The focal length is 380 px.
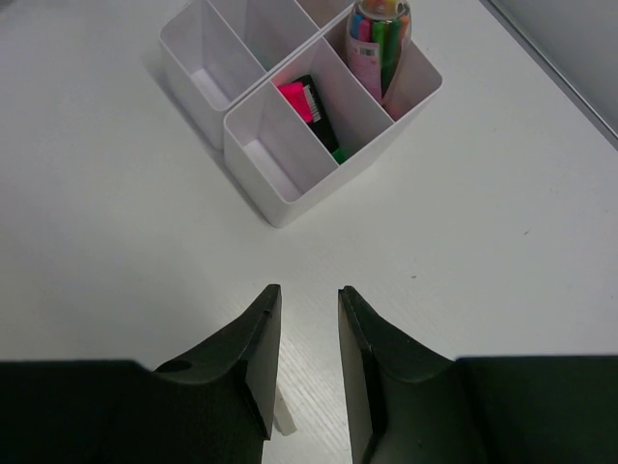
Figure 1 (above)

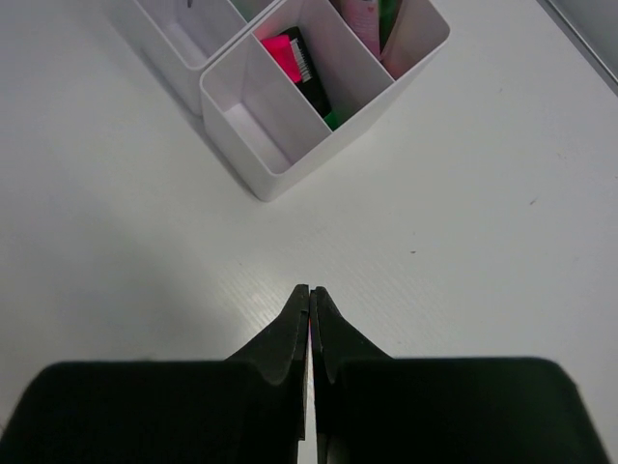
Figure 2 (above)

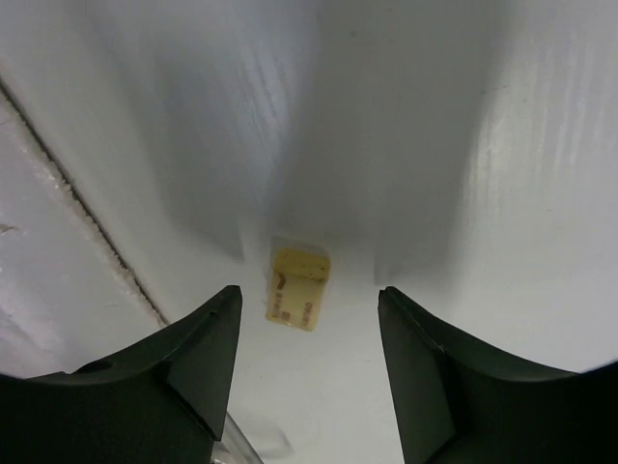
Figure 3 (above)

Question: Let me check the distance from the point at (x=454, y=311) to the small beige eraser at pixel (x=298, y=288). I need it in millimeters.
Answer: About 65mm

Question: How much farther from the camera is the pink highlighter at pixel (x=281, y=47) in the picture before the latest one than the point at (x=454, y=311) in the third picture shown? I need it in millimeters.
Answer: 116mm

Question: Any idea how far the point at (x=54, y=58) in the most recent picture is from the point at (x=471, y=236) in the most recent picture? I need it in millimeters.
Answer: About 152mm

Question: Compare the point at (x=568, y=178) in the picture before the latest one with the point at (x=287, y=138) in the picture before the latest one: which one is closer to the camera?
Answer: The point at (x=287, y=138) in the picture before the latest one

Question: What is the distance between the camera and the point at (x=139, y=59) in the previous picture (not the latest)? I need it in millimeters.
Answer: About 334mm

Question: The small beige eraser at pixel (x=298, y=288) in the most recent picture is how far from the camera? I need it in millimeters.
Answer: About 150mm

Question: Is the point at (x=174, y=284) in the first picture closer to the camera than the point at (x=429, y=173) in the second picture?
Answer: Yes

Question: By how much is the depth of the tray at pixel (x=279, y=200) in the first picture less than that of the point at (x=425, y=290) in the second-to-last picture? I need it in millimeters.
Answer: 51mm

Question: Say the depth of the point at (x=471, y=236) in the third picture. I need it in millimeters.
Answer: About 134mm

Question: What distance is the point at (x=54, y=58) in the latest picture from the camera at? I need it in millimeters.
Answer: About 122mm

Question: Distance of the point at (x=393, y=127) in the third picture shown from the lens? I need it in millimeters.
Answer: About 116mm

